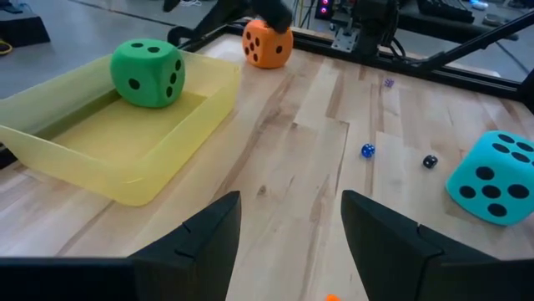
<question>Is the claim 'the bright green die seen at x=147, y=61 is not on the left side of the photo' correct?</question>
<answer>no</answer>
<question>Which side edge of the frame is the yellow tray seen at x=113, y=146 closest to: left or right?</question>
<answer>left</answer>
